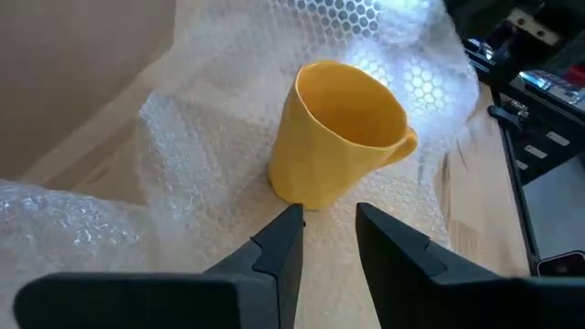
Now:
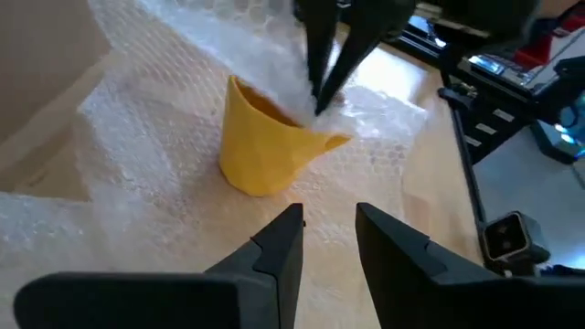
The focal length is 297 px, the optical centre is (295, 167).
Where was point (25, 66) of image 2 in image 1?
[96, 70]
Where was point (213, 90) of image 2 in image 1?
[266, 96]
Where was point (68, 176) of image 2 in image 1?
[127, 180]
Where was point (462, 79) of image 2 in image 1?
[513, 97]
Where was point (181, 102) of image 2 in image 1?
[232, 109]
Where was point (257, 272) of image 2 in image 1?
on the gripper
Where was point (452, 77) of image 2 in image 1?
[502, 95]
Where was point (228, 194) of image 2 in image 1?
[276, 207]
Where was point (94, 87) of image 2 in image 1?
[152, 90]
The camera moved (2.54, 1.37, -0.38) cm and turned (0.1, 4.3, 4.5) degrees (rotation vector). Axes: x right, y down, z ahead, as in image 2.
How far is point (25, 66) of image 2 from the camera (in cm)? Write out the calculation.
Same point in image 1: (96, 70)
Lens distortion: small
Without the rotation = (96, 70) rotated by (-0.1, -4.3, -4.5) degrees = (54, 83)
Disparity in x = 54 − 25 = 29 px
Pixels from centre = 54 − 295 = -241 px
Depth = (focal length × move right − pixels from centre × move ahead) ÷ disparity = (297 × 2.54 − (-241) × (-0.38)) ÷ 29 = (754.38 − 91.58) ÷ 29 = 662.8 ÷ 29 = 22.9 cm
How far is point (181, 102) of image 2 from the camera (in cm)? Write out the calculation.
Same point in image 1: (232, 109)
Lens distortion: small
Without the rotation = (232, 109) rotated by (-0.1, -4.3, -4.5) degrees = (204, 115)
Disparity in x = 204 − 181 = 23 px
Pixels from centre = 204 − 295 = -91 px
Depth = (focal length × move right − pixels from centre × move ahead) ÷ disparity = (297 × 2.54 − (-91) × (-0.38)) ÷ 23 = (754.38 − 34.58) ÷ 23 = 719.8 ÷ 23 = 31.3 cm
